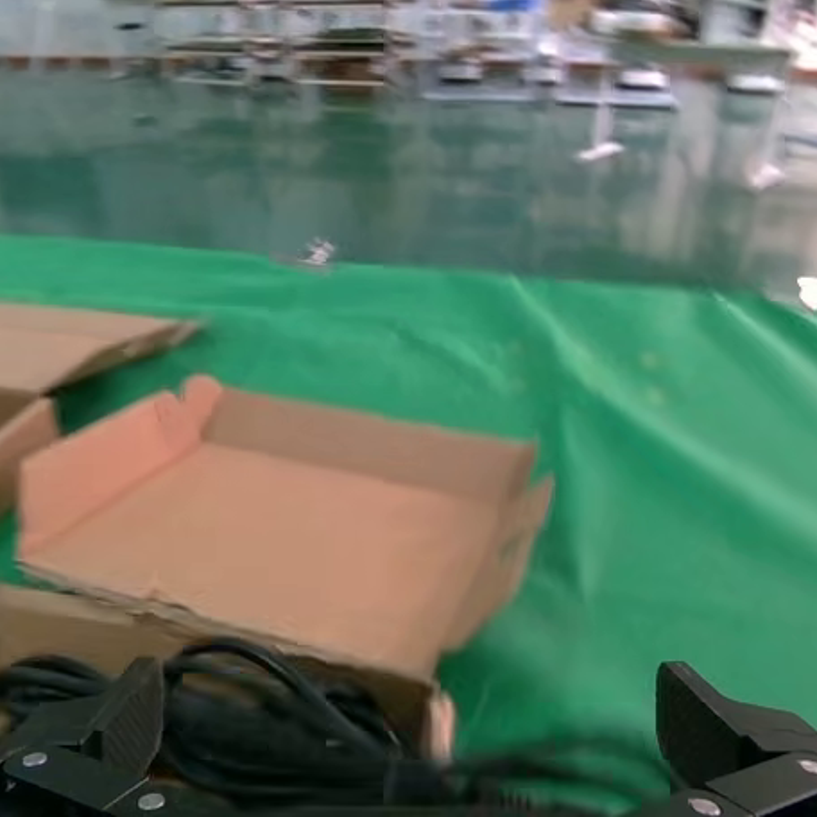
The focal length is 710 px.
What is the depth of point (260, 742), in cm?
27.3
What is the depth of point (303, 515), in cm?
42.3
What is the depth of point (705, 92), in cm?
440.4
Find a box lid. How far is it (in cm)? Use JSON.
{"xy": [344, 534], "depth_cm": 40.4}
